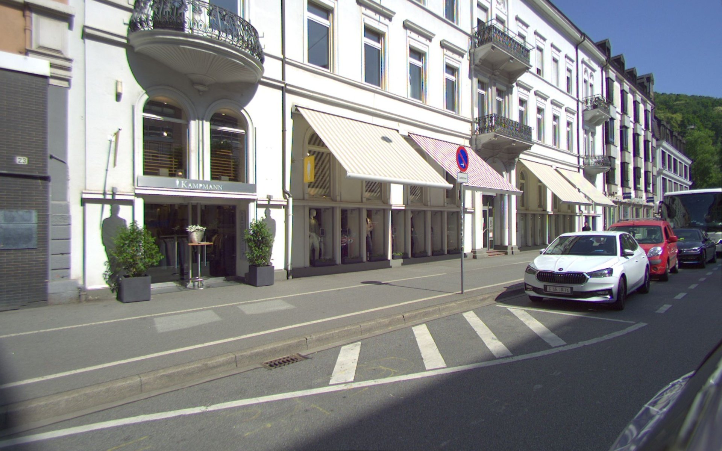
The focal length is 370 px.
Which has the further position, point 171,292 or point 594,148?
point 594,148

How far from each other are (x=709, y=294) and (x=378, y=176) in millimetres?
7814

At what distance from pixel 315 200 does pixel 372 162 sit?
2.25m

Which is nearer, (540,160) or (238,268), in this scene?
(238,268)

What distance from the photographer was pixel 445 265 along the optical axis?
1423 centimetres

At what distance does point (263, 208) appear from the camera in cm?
1041

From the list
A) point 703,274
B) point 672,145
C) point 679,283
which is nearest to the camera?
point 679,283

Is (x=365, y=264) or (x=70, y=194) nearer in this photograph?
(x=70, y=194)

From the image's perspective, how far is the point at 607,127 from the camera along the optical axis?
30965 millimetres

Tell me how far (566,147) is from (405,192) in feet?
54.9

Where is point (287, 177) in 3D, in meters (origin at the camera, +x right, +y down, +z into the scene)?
(-2.02, -1.23, 11.02)

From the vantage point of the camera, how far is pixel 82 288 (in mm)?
7560

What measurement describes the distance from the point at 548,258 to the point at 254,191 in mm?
7324

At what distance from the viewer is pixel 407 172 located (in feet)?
36.4

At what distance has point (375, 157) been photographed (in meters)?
10.9

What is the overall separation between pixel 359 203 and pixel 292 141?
309 cm

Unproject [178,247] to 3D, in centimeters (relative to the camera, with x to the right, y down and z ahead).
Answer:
(-531, 74, 1116)

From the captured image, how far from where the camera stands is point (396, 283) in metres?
9.79

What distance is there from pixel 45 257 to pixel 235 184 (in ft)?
13.7

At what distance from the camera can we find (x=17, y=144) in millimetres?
6973

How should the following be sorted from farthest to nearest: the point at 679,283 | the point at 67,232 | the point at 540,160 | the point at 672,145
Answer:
the point at 672,145
the point at 540,160
the point at 679,283
the point at 67,232

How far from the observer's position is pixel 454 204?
16842 millimetres

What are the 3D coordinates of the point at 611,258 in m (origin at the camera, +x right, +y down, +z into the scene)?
(4.96, 0.69, 7.26)
